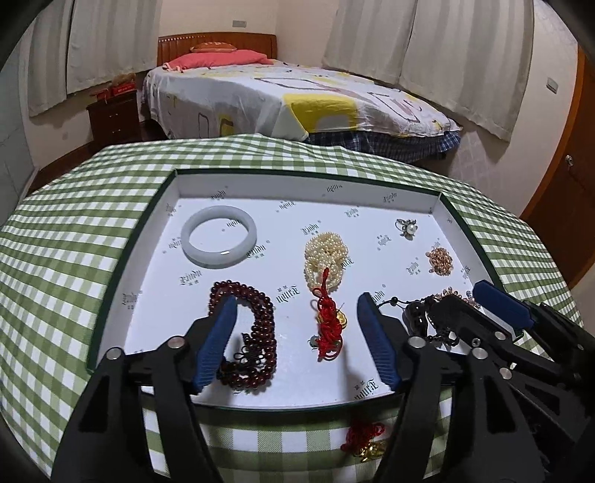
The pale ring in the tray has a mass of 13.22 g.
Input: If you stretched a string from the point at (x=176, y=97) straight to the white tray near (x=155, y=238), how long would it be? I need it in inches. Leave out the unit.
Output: 39.5
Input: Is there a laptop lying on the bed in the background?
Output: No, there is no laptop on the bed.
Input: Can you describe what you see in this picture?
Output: A white tray holding beads, a pale ring and other jewellery sits on a table with a green checked cloth, with dark gripper parts in front and a bed, curtains and a door behind.
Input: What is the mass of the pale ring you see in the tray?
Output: 13.22 g
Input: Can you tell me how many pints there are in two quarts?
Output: There are four pints in two quarts.
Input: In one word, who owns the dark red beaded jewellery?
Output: Unknown
